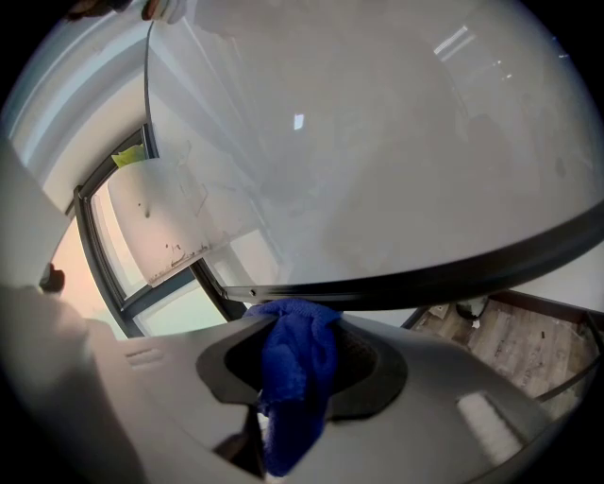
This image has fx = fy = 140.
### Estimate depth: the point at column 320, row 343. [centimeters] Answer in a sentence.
The estimated depth of the point at column 320, row 343 from the camera is 7.9 centimeters.

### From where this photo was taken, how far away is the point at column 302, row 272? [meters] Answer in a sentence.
Seen from the camera, the point at column 302, row 272 lies at a depth of 0.088 meters.

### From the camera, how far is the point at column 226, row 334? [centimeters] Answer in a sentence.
The point at column 226, row 334 is at a depth of 6.6 centimeters.

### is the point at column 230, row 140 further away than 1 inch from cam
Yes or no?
Yes

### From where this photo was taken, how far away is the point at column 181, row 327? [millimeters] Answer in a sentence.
The point at column 181, row 327 sits 554 millimeters from the camera.

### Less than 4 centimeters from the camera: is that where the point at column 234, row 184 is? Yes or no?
No

